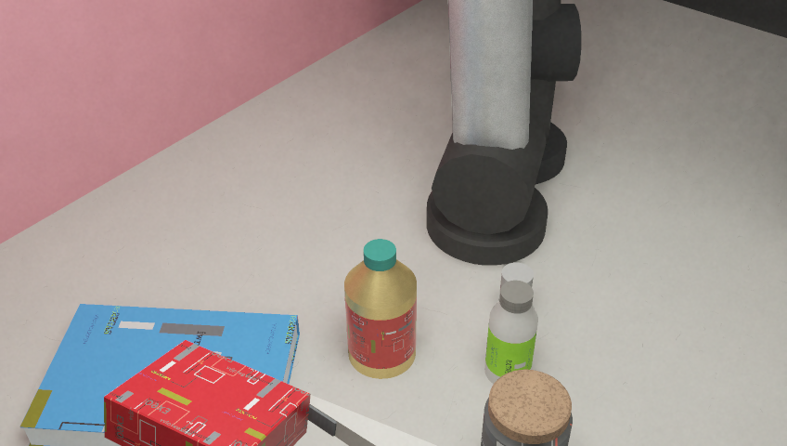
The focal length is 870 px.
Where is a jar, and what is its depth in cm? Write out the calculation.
Position in the image: (527, 411)
Edges: (484, 407), (571, 407)
Size in pixels = 571 - 484 = 87 px
Physical size ≈ 6.8 cm
Depth = focal length · physical size / size in pixels = 870 · 6.8 / 87 = 68.0 cm
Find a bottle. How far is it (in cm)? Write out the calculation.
Position in the image: (380, 312)
Edges: (345, 308), (416, 308)
Size in pixels = 416 - 345 = 71 px
Physical size ≈ 6.6 cm
Depth = focal length · physical size / size in pixels = 870 · 6.6 / 71 = 80.9 cm
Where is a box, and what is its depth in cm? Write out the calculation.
Position in the image: (204, 404)
Edges: (109, 393), (307, 393)
Size in pixels = 307 - 109 = 198 px
Physical size ≈ 10.5 cm
Depth = focal length · physical size / size in pixels = 870 · 10.5 / 198 = 46.1 cm
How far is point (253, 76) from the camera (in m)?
1.233
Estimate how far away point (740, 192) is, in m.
1.077
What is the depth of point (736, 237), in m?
1.013
